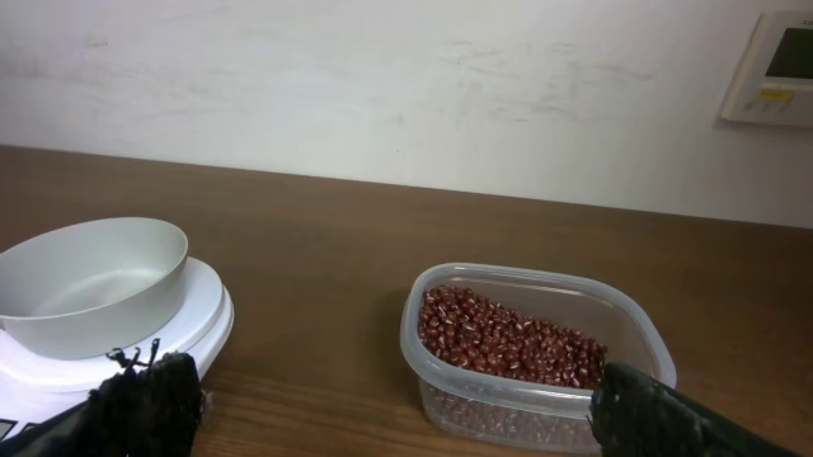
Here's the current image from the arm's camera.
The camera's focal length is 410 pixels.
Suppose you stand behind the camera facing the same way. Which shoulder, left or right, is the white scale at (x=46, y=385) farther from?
Right
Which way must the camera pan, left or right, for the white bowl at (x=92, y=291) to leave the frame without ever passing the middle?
Right
